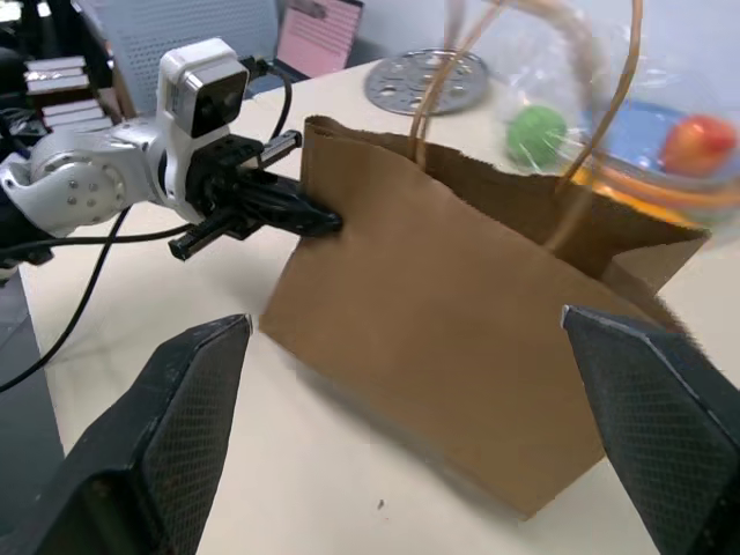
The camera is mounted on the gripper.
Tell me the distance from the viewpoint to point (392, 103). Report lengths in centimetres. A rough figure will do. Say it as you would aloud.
seventy-two centimetres
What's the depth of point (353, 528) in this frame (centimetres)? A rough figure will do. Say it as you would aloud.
twenty-nine centimetres
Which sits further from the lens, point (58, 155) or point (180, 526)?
point (58, 155)
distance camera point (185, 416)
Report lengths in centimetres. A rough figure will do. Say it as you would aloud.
seven centimetres
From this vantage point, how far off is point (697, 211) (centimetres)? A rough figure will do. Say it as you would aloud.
forty-seven centimetres
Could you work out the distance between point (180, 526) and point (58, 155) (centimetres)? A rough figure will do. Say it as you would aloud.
thirty centimetres
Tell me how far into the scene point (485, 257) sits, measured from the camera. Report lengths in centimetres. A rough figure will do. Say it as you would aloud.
twenty-one centimetres
